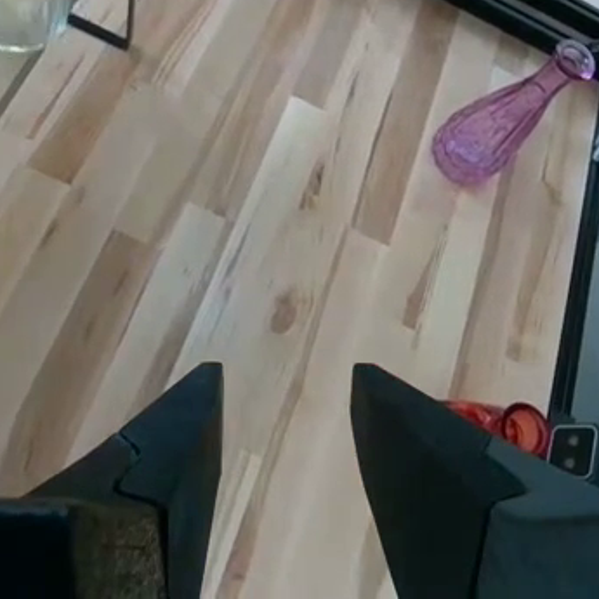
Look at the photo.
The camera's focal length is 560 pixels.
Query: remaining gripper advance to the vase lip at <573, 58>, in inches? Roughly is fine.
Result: 14 in or so.
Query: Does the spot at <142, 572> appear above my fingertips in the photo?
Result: No.
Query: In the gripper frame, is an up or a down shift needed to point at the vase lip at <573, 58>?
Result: You'd move up.
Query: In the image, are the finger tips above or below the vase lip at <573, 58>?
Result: In the image, the finger tips are below the vase lip at <573, 58>.
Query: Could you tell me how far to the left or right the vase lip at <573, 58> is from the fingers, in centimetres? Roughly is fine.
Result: It's 23 cm right.
